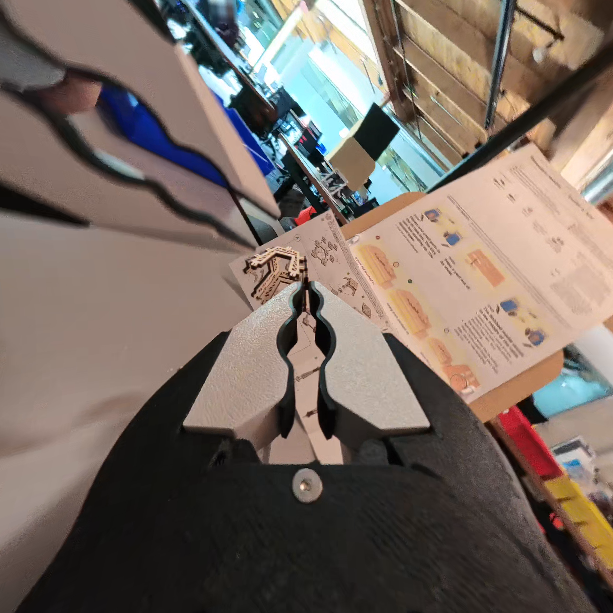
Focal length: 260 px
**Need the farther of the surface at (x=91, y=298) and the surface at (x=339, y=175) from the camera.**
the surface at (x=339, y=175)

**I want to know how far the surface at (x=261, y=154) is from the camera. Roughly is fine.**
24 inches

**From the viewpoint of this shot, is the surface at (x=470, y=414) under 6 inches away?**
yes

**From the camera, how far is the surface at (x=499, y=65)? Roughly is fine.**
121 inches

**Is the separation between the surface at (x=2, y=64) and the camera under 7.9 inches?**
yes

